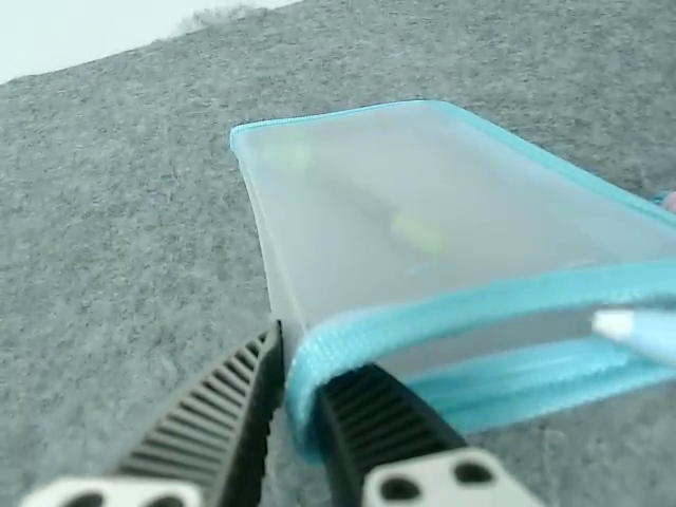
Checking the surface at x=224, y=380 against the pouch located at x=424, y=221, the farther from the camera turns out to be the pouch located at x=424, y=221.
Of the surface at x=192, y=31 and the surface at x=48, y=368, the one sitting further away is the surface at x=192, y=31.
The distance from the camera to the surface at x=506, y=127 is 28.2 centimetres.
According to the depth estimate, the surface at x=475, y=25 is 34.1 centimetres from the camera.
